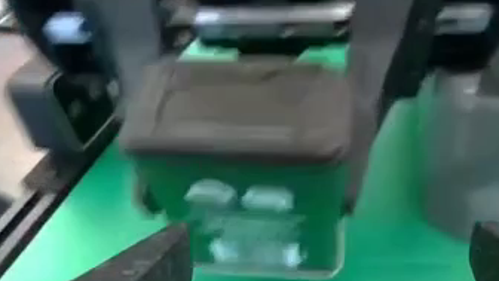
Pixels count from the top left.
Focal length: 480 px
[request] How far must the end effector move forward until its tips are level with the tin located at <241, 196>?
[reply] 17mm
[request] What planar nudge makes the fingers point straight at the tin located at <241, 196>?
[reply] 21mm to the left, 5mm up
